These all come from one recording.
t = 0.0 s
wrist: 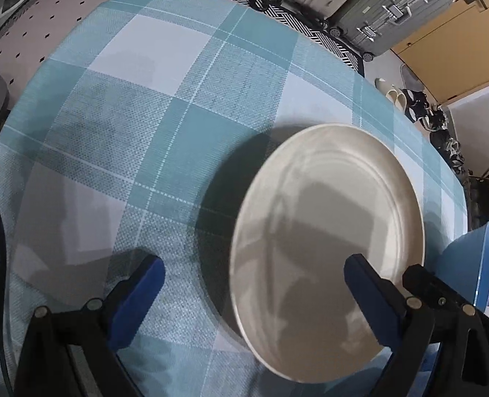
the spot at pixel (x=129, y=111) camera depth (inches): 4.7
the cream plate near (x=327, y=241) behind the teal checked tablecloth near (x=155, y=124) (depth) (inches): 1.2
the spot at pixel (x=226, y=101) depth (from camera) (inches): 5.6
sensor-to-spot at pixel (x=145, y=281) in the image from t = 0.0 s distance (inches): 3.5
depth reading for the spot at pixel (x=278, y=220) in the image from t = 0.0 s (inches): 5.6
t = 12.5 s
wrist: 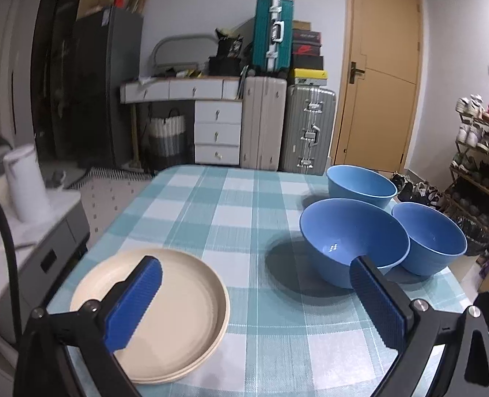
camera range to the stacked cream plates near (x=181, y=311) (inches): 9.5
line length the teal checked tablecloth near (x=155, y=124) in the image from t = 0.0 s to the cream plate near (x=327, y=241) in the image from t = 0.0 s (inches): 5.6
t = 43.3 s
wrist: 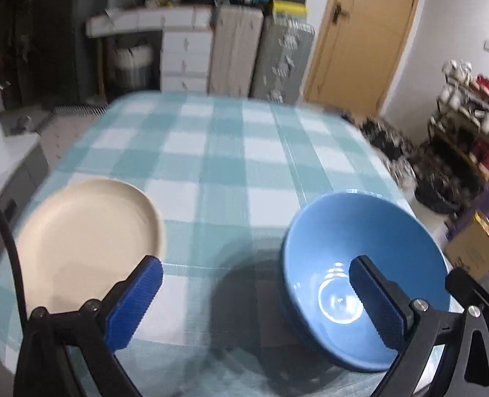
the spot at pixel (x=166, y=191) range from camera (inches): 11.9
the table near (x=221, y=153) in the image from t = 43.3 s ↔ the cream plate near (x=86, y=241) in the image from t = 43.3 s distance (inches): 10.2
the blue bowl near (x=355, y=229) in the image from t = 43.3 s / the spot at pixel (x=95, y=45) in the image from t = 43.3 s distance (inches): 79.3
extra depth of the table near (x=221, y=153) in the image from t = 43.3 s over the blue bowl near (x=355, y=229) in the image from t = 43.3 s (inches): 6.7
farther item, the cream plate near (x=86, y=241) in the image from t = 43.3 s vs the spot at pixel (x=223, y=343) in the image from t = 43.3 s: cream plate near (x=86, y=241) in the image from t = 43.3 s
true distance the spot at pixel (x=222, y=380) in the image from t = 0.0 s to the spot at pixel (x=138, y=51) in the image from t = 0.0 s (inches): 9.4
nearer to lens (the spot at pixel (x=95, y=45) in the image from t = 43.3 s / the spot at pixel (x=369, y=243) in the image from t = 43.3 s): spot at pixel (x=369, y=243) in the image from t = 43.3 s
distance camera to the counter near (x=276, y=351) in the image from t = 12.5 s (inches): 8.3
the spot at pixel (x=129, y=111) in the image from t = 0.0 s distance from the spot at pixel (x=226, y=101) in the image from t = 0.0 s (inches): 2.6
